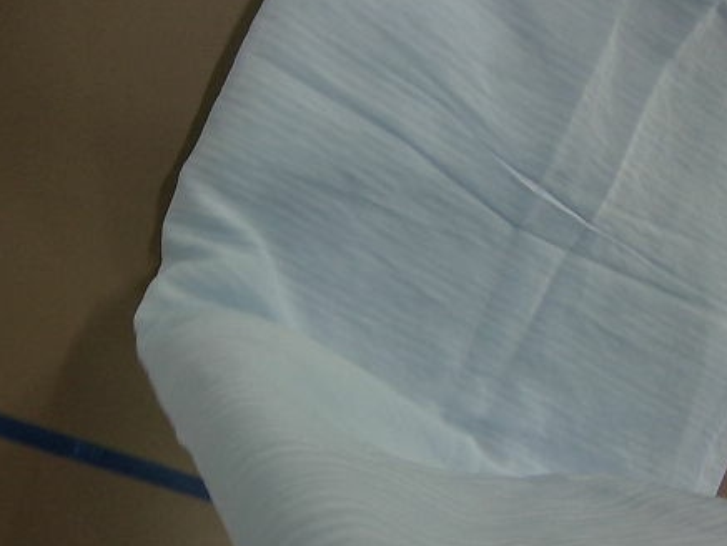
Q: How far away does the shirt located at [499, 227] sit from the point where this was shot? Tell me briefly.
A: Along the camera's viewing axis, the shirt located at [499, 227] is 41 centimetres out.
Q: Determine whether the point at [55, 313] is positioned at a distance of less than 10 centimetres from the camera.
A: no
Q: Tell me the distance from the viewpoint to the point at [514, 155]. Tell me briefly.
A: The estimated depth of the point at [514, 155] from the camera is 41 centimetres.
Q: Report the depth value at the point at [52, 307]. Tell me briefly.
A: In this image, the depth of the point at [52, 307] is roughly 35 centimetres.
